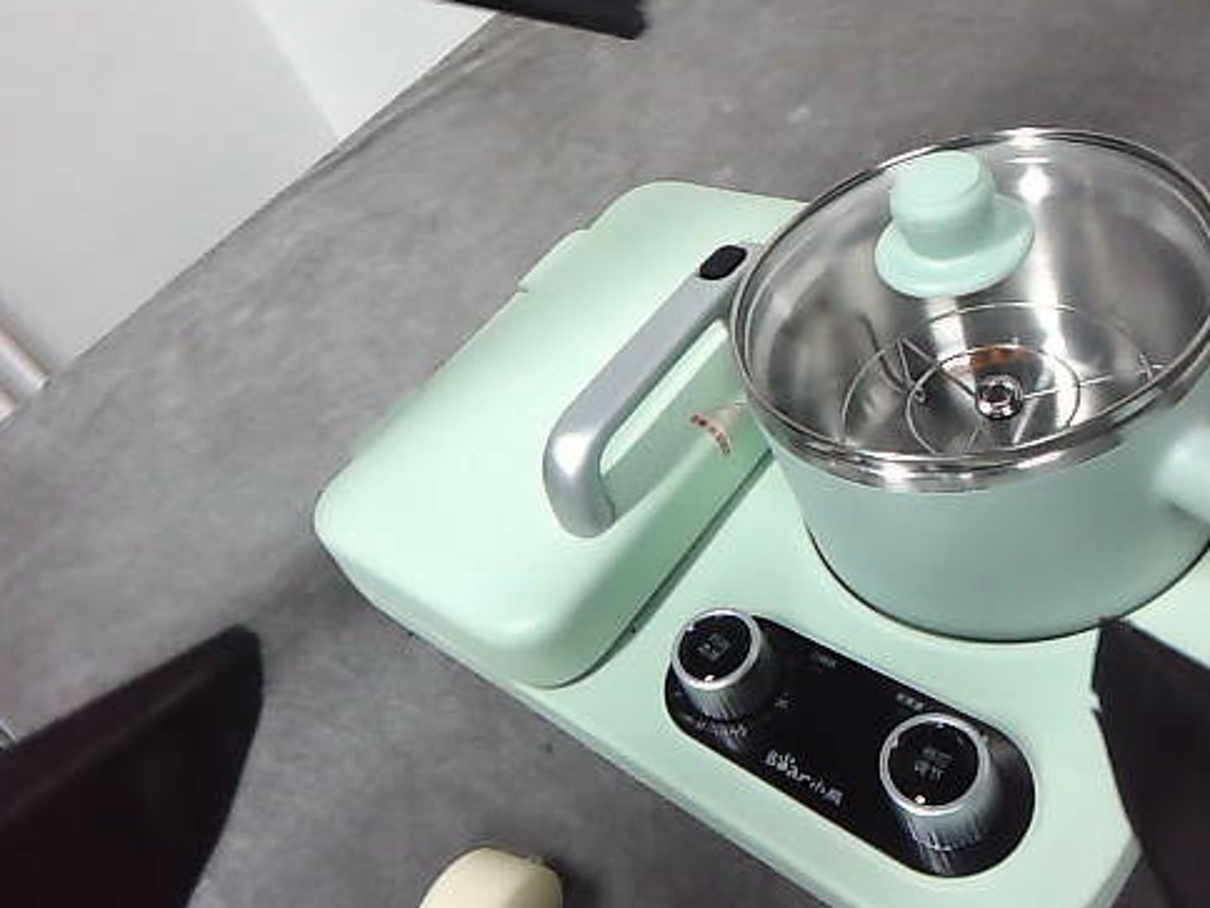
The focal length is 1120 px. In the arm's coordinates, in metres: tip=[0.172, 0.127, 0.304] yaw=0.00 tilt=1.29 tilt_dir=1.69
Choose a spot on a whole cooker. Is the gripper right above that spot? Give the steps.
Whole cooker: pixel (603, 541)
Where the gripper would land: below the image
Error right in the image ~ -0.102 m
Error up in the image ~ 0.214 m
Image right, in the arm's axes = (cos(yaw), sin(yaw)) = (cos(0.00), sin(0.00)) = (1.000, 0.000)
Image up, in the arm's axes = (-sin(yaw), cos(yaw)) = (0.000, 1.000)
Move = error right * image right + error up * image up = -0.102 * (1.000, 0.000) + 0.214 * (0.000, 1.000) = (-0.102, 0.214) m
Goal = tip + move = (0.172, 0.127) + (-0.102, 0.214) = (0.070, 0.341) m
Distance to move = sqrt((-0.102)**2 + 0.214**2) = 0.237 m
Lined up (within 0.02 m)? 0.237 >= 0.02, so no
